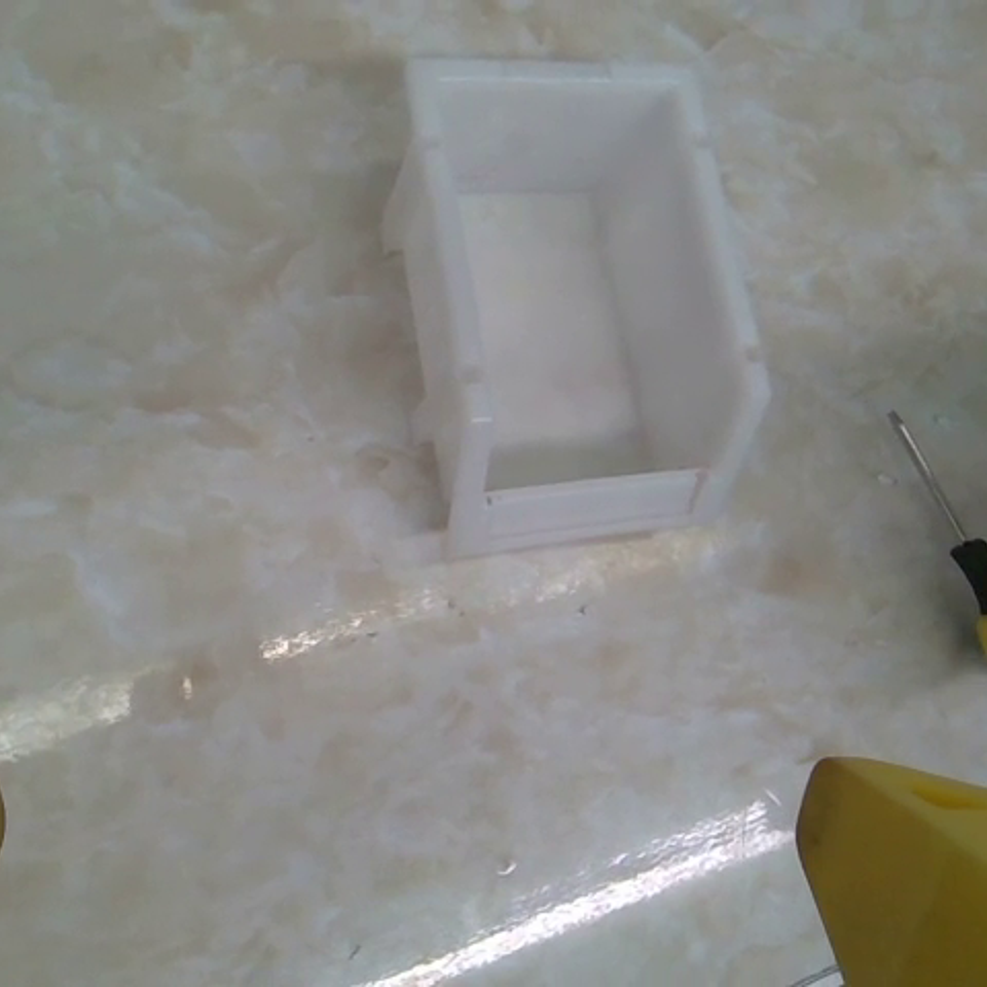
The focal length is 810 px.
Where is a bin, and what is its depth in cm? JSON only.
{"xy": [677, 270], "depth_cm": 33.5}
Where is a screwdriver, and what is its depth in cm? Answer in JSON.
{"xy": [963, 531], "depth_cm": 40.0}
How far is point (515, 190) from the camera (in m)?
0.382
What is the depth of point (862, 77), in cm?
44.5
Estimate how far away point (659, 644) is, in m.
0.357
